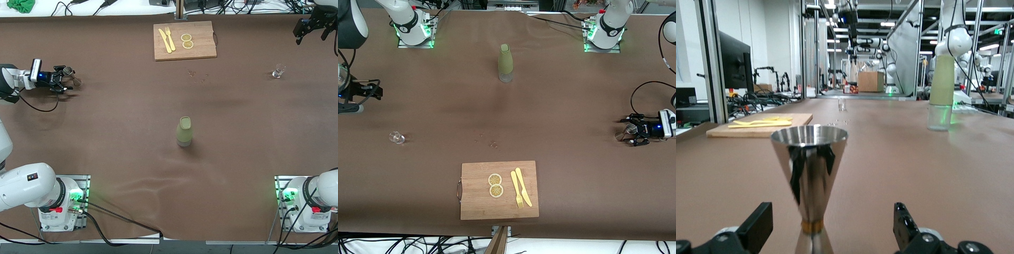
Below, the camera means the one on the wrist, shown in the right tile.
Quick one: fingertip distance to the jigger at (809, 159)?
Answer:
Something like 0.074 m.
